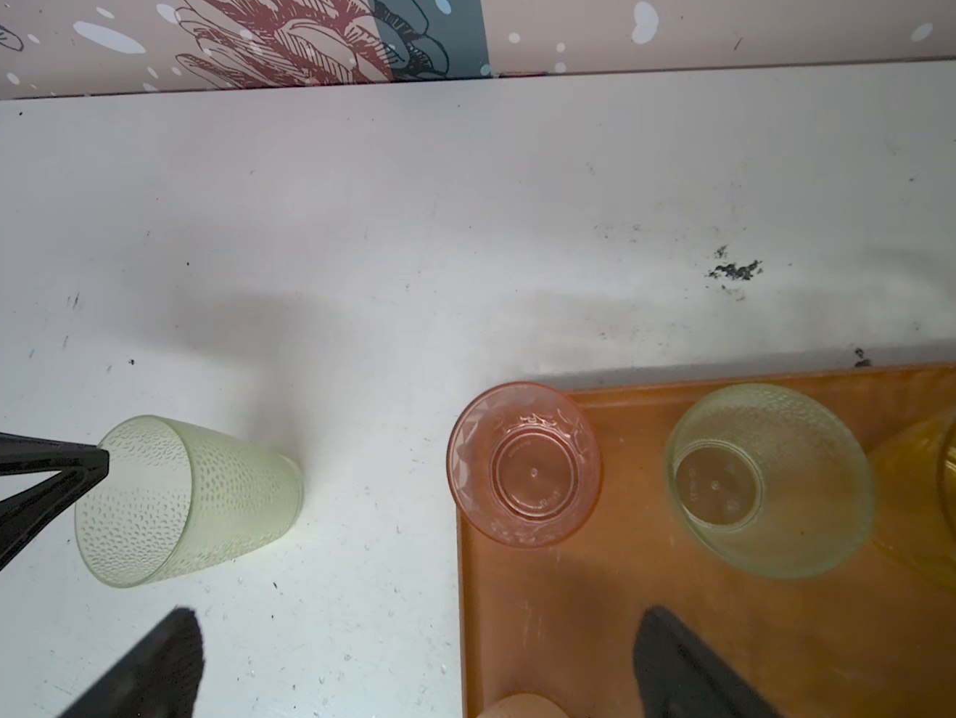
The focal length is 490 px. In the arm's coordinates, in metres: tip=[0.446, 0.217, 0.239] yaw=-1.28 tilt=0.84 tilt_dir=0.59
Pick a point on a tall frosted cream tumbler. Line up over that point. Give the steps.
Tall frosted cream tumbler: at (197, 496)
Spot straight below the gripper: (528, 559)
Gap right in the image ≈ -0.148 m
Gap up in the image ≈ 0.031 m
Image right, in the arm's axes = (cos(yaw), sin(yaw)) = (cos(-1.28), sin(-1.28)) = (0.287, -0.958)
Image up, in the arm's axes = (-sin(yaw), cos(yaw)) = (0.958, 0.287)
Move = gap right × image right + gap up × image up = -0.148 × (0.287, -0.958) + 0.031 × (0.958, 0.287) = (-0.013, 0.151) m
Goal = tip + move = (0.446, 0.217) + (-0.013, 0.151) = (0.433, 0.368) m
Length of the move = √((-0.013)² + 0.151²) = 0.152 m
Lined up before moving (within 0.02 m)? 0.152 ≥ 0.02, so no
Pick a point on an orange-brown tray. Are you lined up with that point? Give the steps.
Orange-brown tray: at (883, 663)
Spot straight below the gripper: (528, 559)
Gap right in the image ≈ 0.166 m
Gap up in the image ≈ -0.042 m
Image right, in the arm's axes = (cos(yaw), sin(yaw)) = (cos(-1.28), sin(-1.28)) = (0.287, -0.958)
Image up, in the arm's axes = (-sin(yaw), cos(yaw)) = (0.958, 0.287)
Move = gap right × image right + gap up × image up = 0.166 × (0.287, -0.958) + (-0.042) × (0.958, 0.287) = (0.007, -0.171) m
Goal = tip + move = (0.446, 0.217) + (0.007, -0.171) = (0.453, 0.046) m
Length of the move = √(0.007² + (-0.171)²) = 0.171 m
Lined up (within 0.02 m)? 0.171 ≥ 0.02, so no
